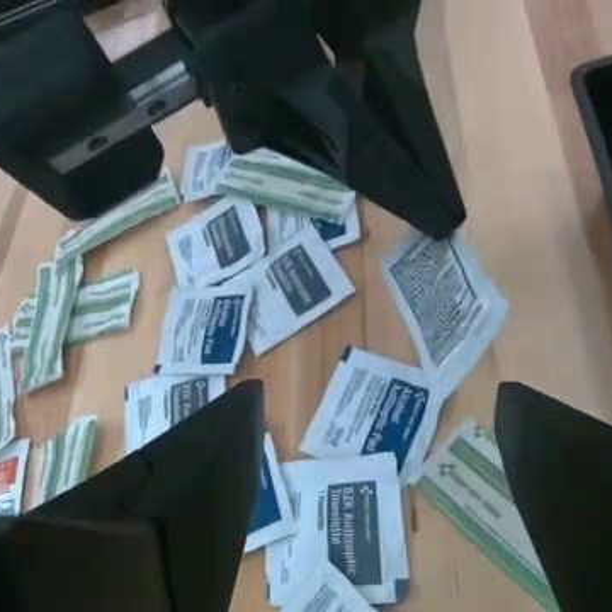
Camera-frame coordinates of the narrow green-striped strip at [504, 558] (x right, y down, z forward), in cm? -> (6.1, 8.6, 18.9)
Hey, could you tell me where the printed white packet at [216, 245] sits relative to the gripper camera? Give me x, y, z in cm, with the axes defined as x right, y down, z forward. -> (-6.1, -3.4, 30.5)
